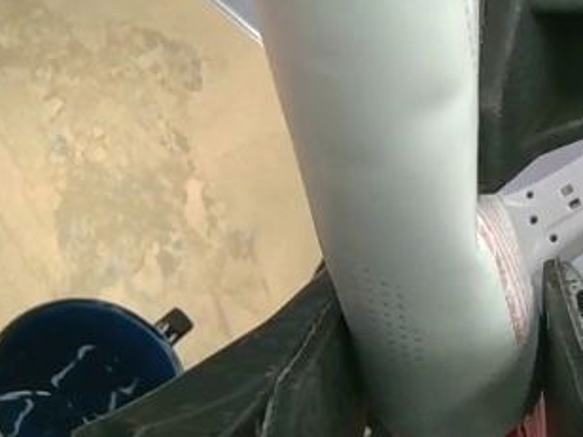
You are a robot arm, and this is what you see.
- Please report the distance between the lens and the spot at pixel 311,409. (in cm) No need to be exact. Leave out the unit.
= 10
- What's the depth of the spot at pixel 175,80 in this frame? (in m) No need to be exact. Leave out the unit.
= 0.71
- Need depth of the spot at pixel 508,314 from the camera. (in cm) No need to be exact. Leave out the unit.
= 11
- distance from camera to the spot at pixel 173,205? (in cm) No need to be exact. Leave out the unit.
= 64
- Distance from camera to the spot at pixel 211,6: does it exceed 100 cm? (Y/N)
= N
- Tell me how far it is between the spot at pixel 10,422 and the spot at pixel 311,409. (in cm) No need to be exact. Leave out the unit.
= 39
